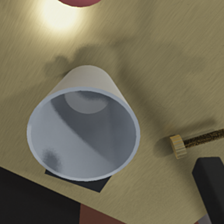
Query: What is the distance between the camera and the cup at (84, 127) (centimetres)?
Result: Approx. 25.2 cm
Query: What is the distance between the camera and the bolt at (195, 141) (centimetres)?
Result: Approx. 28.5 cm
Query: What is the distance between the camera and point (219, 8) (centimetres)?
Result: Approx. 23.2 cm
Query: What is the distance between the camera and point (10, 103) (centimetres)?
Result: Approx. 26.5 cm
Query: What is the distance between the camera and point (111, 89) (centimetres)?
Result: Approx. 17.6 cm
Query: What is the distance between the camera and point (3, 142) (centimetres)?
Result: Approx. 29.0 cm
